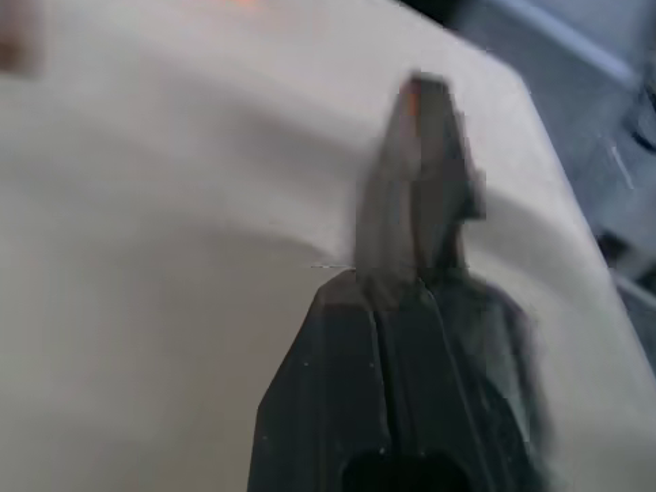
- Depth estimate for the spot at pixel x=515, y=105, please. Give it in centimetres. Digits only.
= 61.7
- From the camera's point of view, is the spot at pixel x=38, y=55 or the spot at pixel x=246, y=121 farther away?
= spot at pixel x=246, y=121
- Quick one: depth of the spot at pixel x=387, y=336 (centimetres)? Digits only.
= 6.7
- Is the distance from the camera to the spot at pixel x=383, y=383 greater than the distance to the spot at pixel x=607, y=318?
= No.
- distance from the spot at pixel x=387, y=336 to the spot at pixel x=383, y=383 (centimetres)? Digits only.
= 0.7
